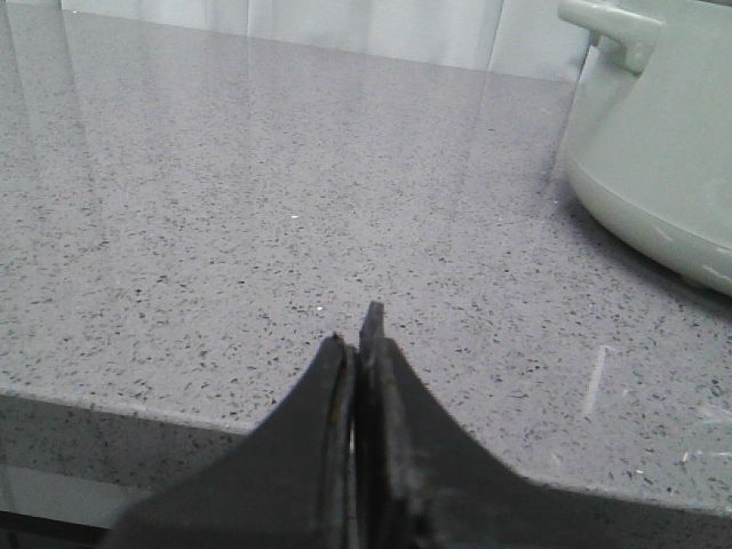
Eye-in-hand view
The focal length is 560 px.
Input: Say whether point (430,337) sits closer to the lens than point (300,245) does. Reply YES or NO.
Output: YES
Input: distance from point (92,442) to point (281,443)?
Output: About 143 mm
Input: Give me the range from the camera to point (435,363).
Output: About 220 mm
